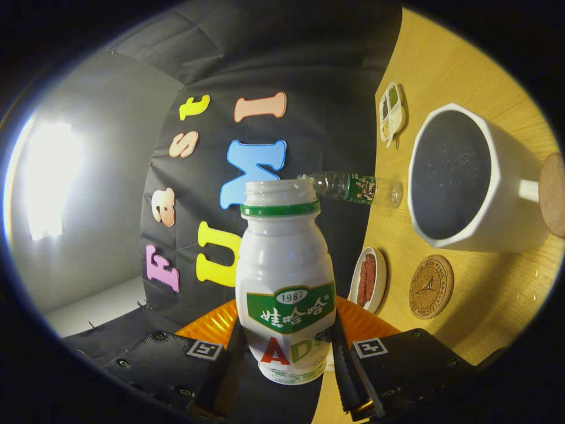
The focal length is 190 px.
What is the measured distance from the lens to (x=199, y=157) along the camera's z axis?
88.1 centimetres

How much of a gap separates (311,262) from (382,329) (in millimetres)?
62

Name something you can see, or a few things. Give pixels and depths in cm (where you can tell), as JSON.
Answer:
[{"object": "clear plastic bottle", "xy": [354, 186]}, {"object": "cup", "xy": [468, 182]}, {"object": "round cork coaster", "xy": [431, 287], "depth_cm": 14.3}, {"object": "table", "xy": [451, 65]}, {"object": "small divided dish", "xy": [391, 112], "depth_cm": 31.4}]

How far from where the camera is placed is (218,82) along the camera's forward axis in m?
0.830

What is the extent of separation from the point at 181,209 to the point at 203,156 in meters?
0.320

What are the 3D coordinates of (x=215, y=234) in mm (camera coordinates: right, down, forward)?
(-295, 112, 812)

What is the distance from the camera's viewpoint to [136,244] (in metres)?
1.108

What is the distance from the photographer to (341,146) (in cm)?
68.2

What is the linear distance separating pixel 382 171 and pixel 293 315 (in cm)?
44.0

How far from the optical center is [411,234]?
234mm

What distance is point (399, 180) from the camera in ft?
0.992

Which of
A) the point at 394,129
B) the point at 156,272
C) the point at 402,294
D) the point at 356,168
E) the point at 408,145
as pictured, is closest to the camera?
the point at 402,294

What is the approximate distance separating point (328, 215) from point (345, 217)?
6.3 cm

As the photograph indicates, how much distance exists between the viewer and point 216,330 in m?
0.082

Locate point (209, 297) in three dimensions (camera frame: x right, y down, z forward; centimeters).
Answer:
(-36.0, 46.5, 80.2)

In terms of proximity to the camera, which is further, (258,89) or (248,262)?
(258,89)

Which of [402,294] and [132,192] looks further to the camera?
[132,192]

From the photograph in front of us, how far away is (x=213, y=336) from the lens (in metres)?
0.076
